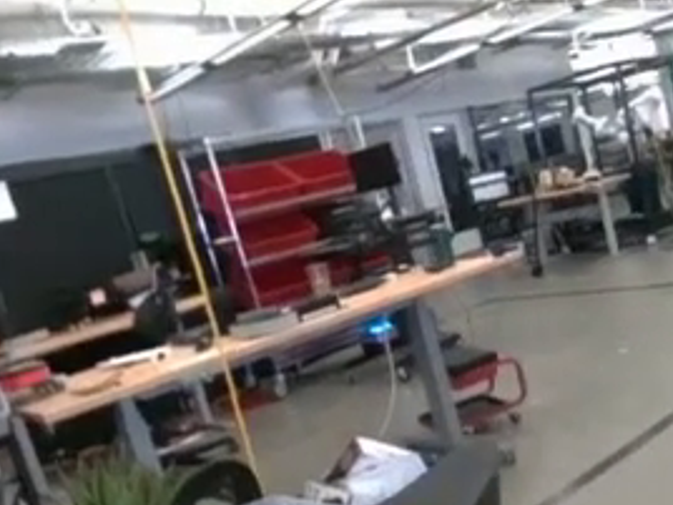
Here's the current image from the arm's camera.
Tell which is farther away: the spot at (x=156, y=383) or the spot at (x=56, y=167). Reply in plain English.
The spot at (x=56, y=167) lies farther out.
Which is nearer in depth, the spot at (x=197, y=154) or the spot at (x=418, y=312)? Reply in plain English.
The spot at (x=418, y=312).
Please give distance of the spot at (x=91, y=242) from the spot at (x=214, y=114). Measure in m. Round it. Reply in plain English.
It's about 1.1 m.
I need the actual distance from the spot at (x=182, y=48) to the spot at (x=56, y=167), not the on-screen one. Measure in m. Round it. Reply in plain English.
That's roughly 1.0 m.
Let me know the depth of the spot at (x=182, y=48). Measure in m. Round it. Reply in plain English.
Depth: 5.1 m.
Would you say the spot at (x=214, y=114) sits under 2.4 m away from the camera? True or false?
false
